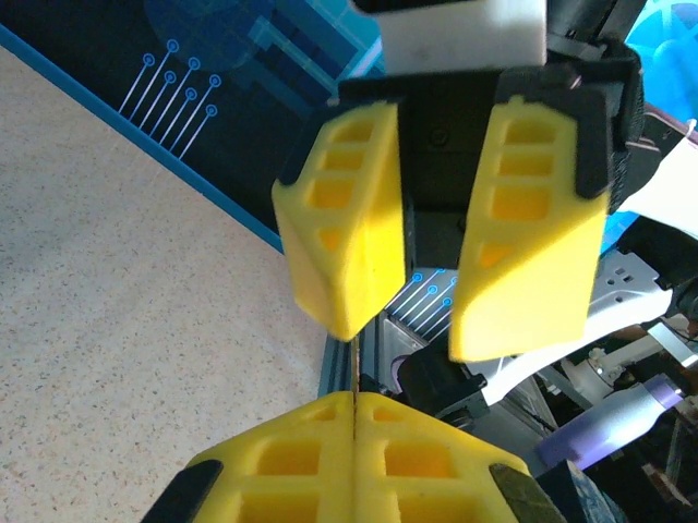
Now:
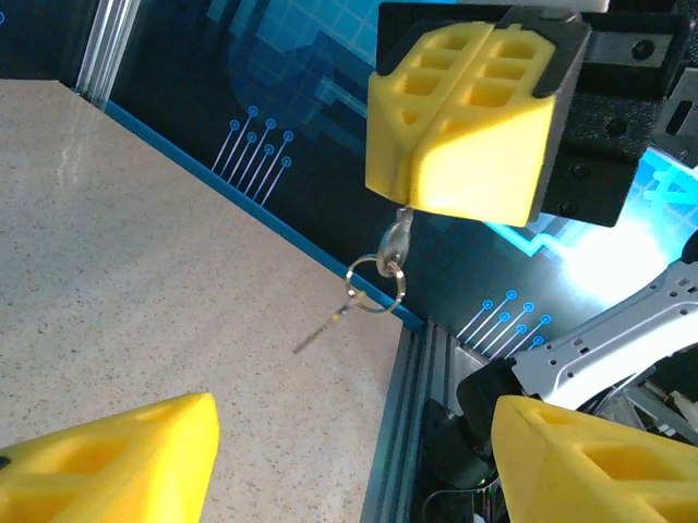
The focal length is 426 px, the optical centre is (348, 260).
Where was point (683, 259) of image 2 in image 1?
[619, 249]
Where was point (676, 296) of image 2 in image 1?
[613, 284]
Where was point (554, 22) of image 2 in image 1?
moved
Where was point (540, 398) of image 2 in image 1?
[484, 378]
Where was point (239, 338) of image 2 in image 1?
[158, 313]
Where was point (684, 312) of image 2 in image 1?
[619, 299]
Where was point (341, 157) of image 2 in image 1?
[276, 111]
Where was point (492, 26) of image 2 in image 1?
moved
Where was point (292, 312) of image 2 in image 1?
[219, 282]
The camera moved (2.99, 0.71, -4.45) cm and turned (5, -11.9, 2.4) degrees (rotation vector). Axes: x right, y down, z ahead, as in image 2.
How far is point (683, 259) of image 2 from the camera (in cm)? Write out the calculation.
Same point in image 1: (619, 249)
Lens distortion: small
Without the rotation = (619, 249) rotated by (-5, 11.9, -2.4) degrees = (765, 272)
Disparity in x = 765 - 683 = 82 px
Pixels from centre = 765 - 348 = 417 px
Depth = (focal length · move right - pixels from centre · move ahead) / disparity = (426 · 2.99 - 417 · (-4.45)) / 82 = (1273.74 - (-1855.65)) / 82 = 3129.39 / 82 = 38.2 cm
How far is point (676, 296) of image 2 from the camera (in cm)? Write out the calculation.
Same point in image 1: (613, 284)
Lens distortion: small
Without the rotation = (613, 284) rotated by (-5, 11.9, -2.4) degrees = (761, 314)
Disparity in x = 761 - 676 = 85 px
Pixels from centre = 761 - 348 = 413 px
Depth = (focal length · move right - pixels from centre · move ahead) / disparity = (426 · 2.99 - 413 · (-4.45)) / 85 = (1273.74 - (-1837.85)) / 85 = 3111.59 / 85 = 36.6 cm
